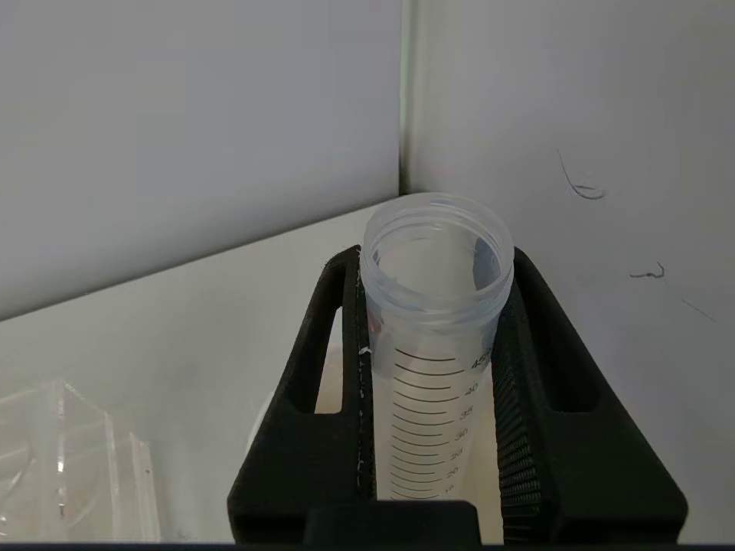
Of the two, the surface at x=666, y=513 and the surface at x=653, y=379, which is closest to the camera? -> the surface at x=666, y=513
how far away is the surface at x=427, y=156 from the camera in this shot
Give it in cm. -> about 30.9 centimetres
Let me check the distance from the surface at x=76, y=291 to the surface at x=653, y=379. Give it in cm. -> about 29.9 centimetres
